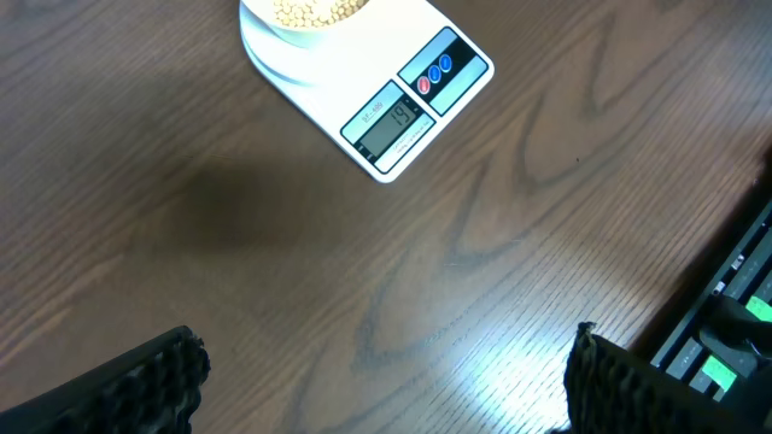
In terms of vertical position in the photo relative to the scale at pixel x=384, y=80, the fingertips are further down.
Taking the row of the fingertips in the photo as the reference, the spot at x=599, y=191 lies above it.
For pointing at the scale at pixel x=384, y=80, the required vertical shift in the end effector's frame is up.
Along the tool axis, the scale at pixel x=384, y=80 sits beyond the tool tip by 289 millimeters.
